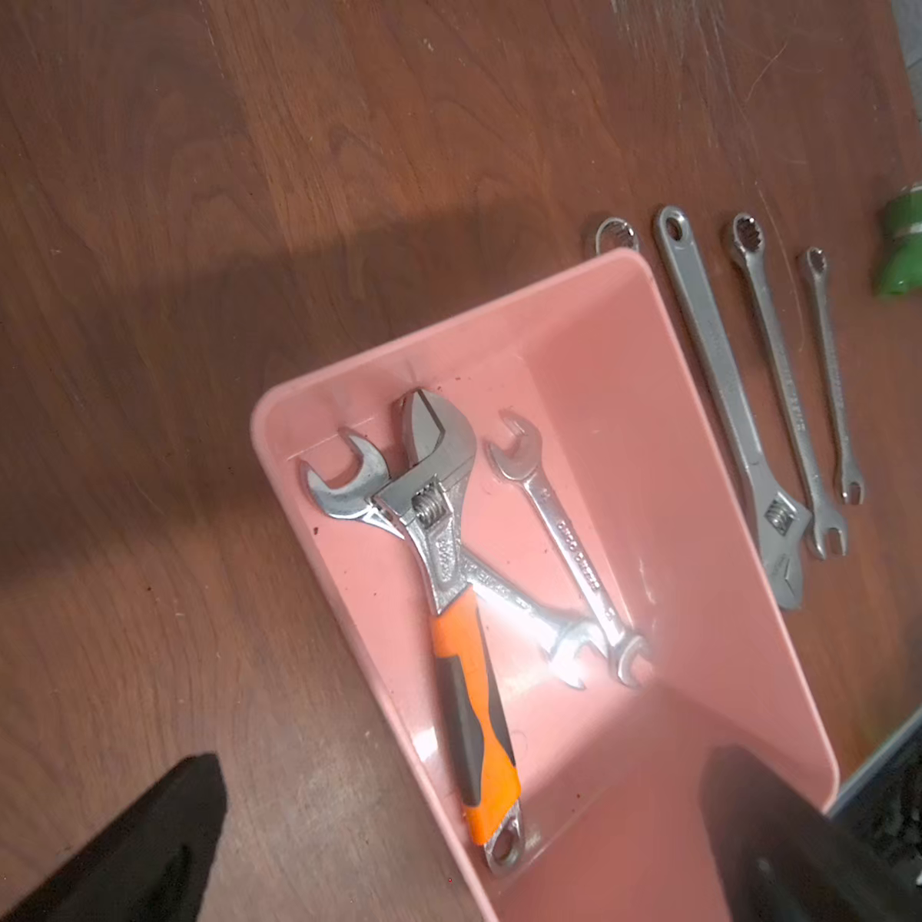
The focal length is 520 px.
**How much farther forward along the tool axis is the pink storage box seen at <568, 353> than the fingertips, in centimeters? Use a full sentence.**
Along the gripper's pointing direction, the pink storage box seen at <568, 353> lies ahead of the fingertips by 17.9 cm.

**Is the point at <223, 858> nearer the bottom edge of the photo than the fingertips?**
Yes.

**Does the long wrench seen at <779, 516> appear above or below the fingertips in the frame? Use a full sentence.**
In the frame, the long wrench seen at <779, 516> is above the fingertips.

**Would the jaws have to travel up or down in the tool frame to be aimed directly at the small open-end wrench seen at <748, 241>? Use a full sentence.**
To aim directly at the small open-end wrench seen at <748, 241>, the end effector must shift, in its own frame, up.

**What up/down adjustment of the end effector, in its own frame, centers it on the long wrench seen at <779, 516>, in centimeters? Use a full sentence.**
The TCP, moving up or down in the gripper's frame to center on the long wrench seen at <779, 516>, needs to go 9.3 cm down.

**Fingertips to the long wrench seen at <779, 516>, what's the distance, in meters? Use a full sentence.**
The gap between the jaw tips and the long wrench seen at <779, 516> is about 0.318 m.

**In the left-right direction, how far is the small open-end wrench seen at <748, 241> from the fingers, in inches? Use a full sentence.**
The left/right gap between the gripper fingers and the small open-end wrench seen at <748, 241> measures 7.4 in right.

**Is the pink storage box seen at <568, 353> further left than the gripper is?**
No.

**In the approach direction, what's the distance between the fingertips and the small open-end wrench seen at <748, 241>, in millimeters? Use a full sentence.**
Projected onto the approach axis, the distance from the fingertips to the small open-end wrench seen at <748, 241> comes to 311 mm.

